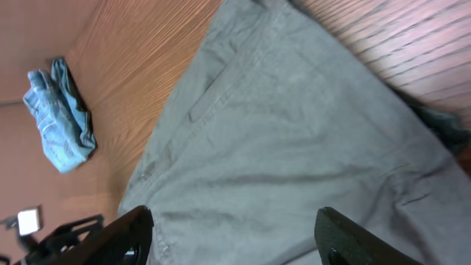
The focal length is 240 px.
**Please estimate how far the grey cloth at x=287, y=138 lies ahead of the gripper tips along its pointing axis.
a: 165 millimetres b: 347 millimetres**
a

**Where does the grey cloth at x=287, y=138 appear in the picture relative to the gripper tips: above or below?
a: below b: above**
b

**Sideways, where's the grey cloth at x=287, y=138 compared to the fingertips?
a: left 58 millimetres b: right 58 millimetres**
b

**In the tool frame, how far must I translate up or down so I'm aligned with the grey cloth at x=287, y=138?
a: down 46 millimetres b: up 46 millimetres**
a

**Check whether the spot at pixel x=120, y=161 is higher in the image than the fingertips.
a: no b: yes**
b

